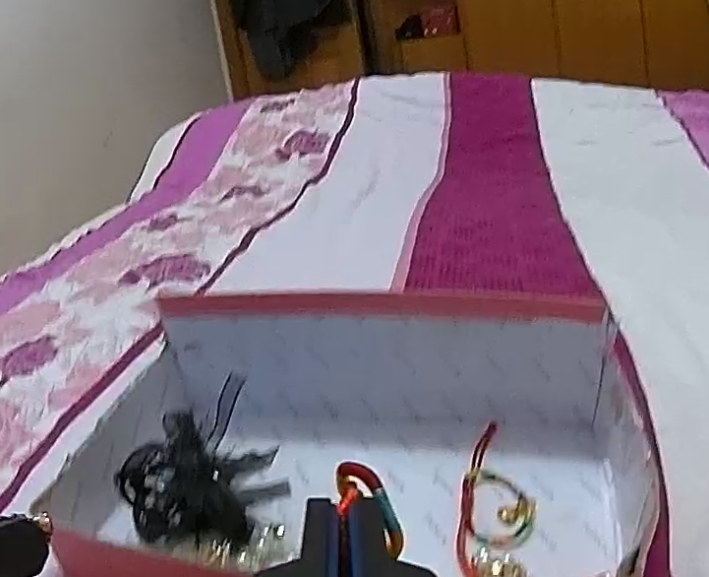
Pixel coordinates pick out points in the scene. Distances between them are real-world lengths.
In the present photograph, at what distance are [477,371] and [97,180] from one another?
224.3 cm

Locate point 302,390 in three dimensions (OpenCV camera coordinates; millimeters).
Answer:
(-32, 63, 370)

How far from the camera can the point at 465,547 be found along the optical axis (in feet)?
0.841

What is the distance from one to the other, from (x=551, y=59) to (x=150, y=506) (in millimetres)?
2541

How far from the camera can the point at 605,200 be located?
738mm

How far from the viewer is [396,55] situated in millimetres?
2792

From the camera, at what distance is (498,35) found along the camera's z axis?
237.7 centimetres

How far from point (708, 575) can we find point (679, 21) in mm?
2607

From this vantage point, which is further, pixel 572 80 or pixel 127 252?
pixel 572 80

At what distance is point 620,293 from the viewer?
0.476 metres

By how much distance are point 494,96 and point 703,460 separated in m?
1.030

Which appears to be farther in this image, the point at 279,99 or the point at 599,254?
the point at 279,99

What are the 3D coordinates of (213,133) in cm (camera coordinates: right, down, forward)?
(-30.7, -34.8, 128.5)

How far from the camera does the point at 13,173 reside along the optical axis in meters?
1.811

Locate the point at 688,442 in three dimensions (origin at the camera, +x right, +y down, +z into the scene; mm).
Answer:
(188, 81, 293)

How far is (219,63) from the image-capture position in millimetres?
3161

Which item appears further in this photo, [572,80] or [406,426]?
[572,80]

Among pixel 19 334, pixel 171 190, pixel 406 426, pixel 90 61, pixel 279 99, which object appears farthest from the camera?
pixel 90 61

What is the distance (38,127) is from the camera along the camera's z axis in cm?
192.2

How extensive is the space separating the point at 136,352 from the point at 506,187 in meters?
0.579

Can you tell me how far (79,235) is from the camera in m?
0.980

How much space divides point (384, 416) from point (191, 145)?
3.463ft

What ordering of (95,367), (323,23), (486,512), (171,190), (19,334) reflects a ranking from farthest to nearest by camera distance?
(323,23)
(171,190)
(19,334)
(95,367)
(486,512)
